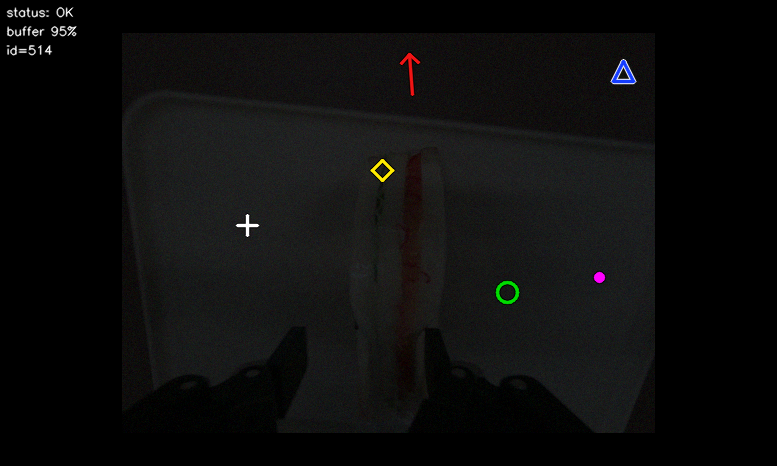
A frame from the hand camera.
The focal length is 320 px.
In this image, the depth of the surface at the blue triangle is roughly 19.5 cm.
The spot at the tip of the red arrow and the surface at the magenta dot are 20.1 cm apart.
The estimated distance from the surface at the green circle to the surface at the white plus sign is 19.1 cm.
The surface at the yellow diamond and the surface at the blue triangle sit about 15.9 cm from each other.
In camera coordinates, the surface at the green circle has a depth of 23.6 cm.
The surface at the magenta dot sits 23.3 cm from the camera.
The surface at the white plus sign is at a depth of 22.1 cm.
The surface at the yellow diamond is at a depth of 18.6 cm.
